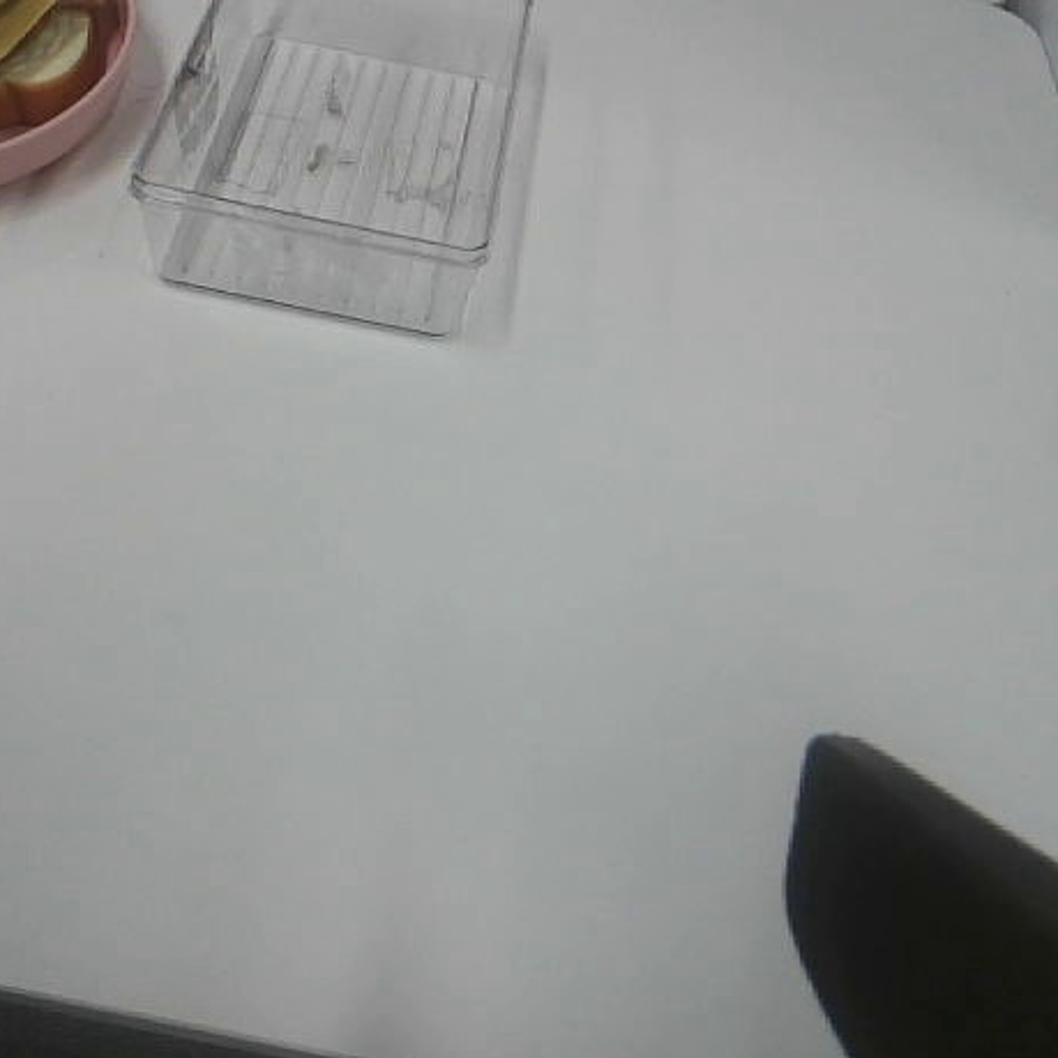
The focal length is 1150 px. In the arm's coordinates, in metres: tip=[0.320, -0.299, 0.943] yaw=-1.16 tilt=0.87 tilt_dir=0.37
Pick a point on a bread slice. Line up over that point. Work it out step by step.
Bread slice: pixel (49, 70)
Going straight down, the gripper lands at: (314, 1017)
Offset right in the picture ≈ -0.117 m
Offset up in the picture ≈ 0.358 m
Picture right, in the arm's axes = (cos(yaw), sin(yaw)) = (cos(-1.16), sin(-1.16)) = (0.399, -0.917)
Picture up, in the arm's axes = (-sin(yaw), cos(yaw)) = (0.917, 0.399)
Move = offset right * picture right + offset up * picture up = -0.117 * (0.399, -0.917) + 0.358 * (0.917, 0.399) = (0.282, 0.250) m
Target = tip + move = (0.320, -0.299) + (0.282, 0.250) = (0.602, -0.049) m
Length of the move = sqrt(0.282^2 + 0.250^2) = 0.377 m
Lined up before the move (within 0.02 m)? 0.377 >= 0.02, so no
